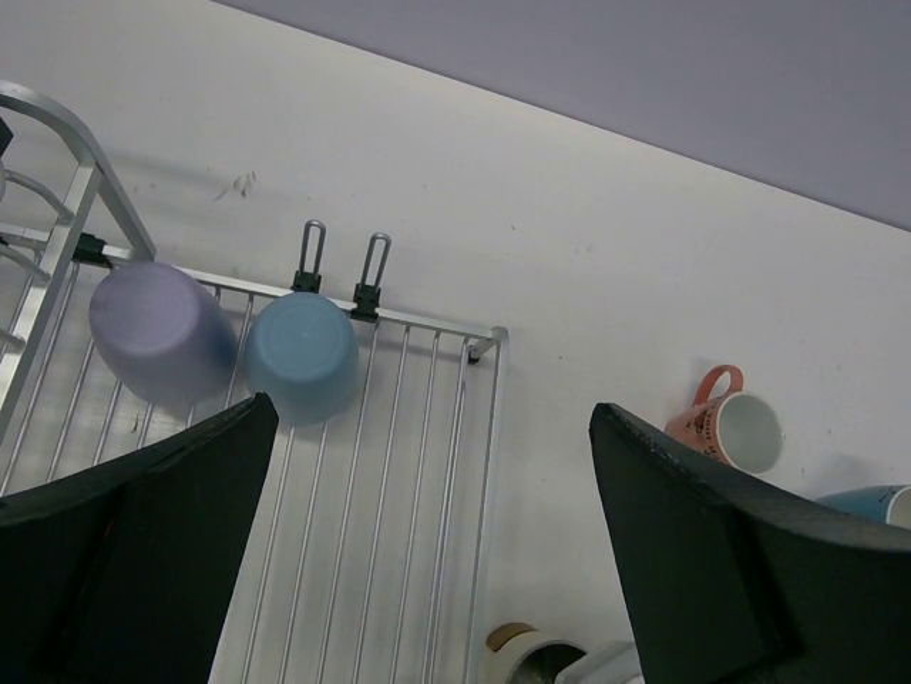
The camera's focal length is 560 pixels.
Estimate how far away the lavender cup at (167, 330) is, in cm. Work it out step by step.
Actual size ≈ 6.9 cm
Edges: (119, 379), (207, 291)
Apparent size = √((207 − 119)² + (379 − 291)²) = 124 px
Depth = focal length × actual size / apparent size = 560 × 6.9 / 124 = 31.2 cm
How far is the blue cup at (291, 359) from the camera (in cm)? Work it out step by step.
Actual size ≈ 6.2 cm
Edges: (245, 359), (357, 359)
Apparent size = 357 − 245 = 112 px
Depth = focal length × actual size / apparent size = 560 × 6.2 / 112 = 31.0 cm
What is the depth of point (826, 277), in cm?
63.3
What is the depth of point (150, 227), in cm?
44.5
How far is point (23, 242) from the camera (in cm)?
35.7
